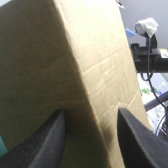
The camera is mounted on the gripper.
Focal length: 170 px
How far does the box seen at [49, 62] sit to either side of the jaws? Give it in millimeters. 27 mm to the left.
